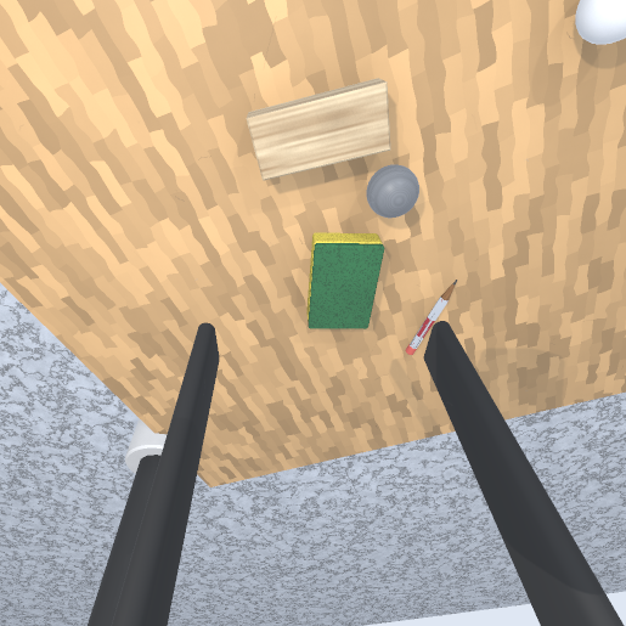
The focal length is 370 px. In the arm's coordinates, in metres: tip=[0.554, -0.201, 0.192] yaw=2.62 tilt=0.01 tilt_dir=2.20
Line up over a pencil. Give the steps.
Pencil: at (430, 320)
Spot straight below the gripper: (294, 151)
Offset right in the picture ≈ 0.143 m
Offset up in the picture ≈ -0.171 m
Picture right, in the arm's axes = (cos(yaw), sin(yaw)) = (cos(2.62), sin(2.62)) = (-0.867, 0.498)
Picture up, in the arm's axes = (-sin(yaw), cos(yaw)) = (-0.498, -0.867)
Move = offset right × picture right + offset up × picture up = 0.143 × (-0.867, 0.498) + (-0.171) × (-0.498, -0.867) = (-0.039, 0.219) m
Goal = tip + move = (0.554, -0.201) + (-0.039, 0.219) = (0.515, 0.018) m
Distance to move = √((-0.039)² + 0.219²) = 0.222 m
Already lined up (within 0.02 m)? 0.222 ≥ 0.02, so no
